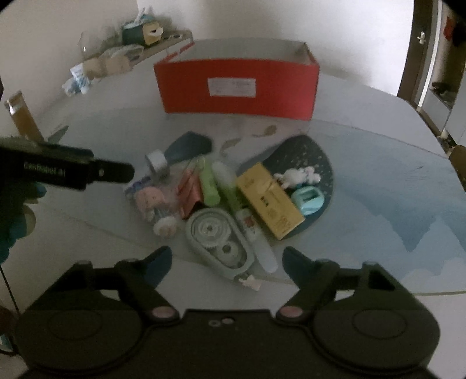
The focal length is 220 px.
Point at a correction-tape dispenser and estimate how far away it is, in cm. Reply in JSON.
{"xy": [218, 239], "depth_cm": 19.7}
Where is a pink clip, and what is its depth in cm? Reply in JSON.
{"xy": [191, 189], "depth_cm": 22.4}
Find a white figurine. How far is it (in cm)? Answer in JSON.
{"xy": [297, 175], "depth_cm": 23.4}
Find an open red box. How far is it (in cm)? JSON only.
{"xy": [237, 87], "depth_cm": 31.5}
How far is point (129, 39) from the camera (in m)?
0.77
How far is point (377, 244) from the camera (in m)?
0.19
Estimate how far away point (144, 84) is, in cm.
52.6
